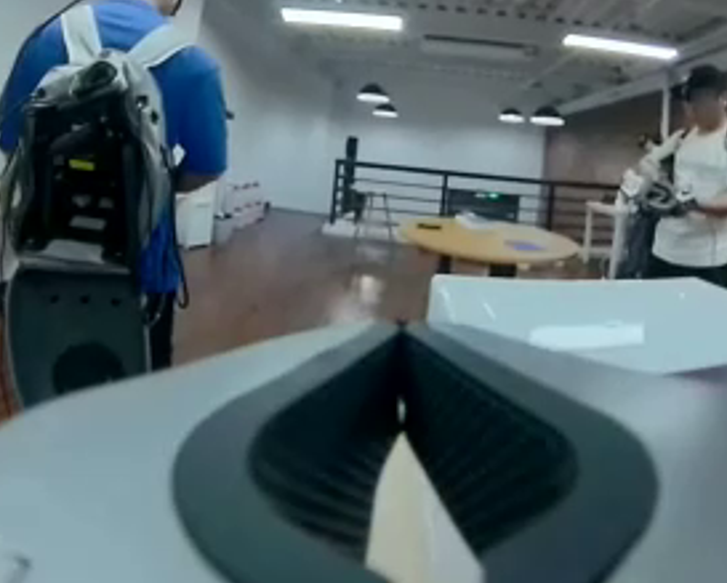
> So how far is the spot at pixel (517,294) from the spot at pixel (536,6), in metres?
4.18 m
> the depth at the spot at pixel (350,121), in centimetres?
Maybe 455 cm.
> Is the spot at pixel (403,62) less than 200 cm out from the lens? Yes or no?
No
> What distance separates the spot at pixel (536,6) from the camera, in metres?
Around 3.13 m.
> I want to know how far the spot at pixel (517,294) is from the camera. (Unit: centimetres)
48 cm from the camera.
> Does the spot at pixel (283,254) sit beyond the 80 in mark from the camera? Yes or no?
Yes
